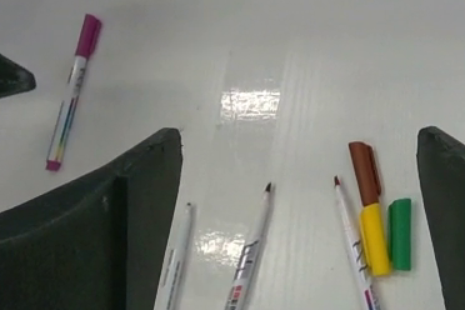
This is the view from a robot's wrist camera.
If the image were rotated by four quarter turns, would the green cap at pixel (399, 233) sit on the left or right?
Right
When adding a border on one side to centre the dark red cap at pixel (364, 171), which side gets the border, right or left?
Right
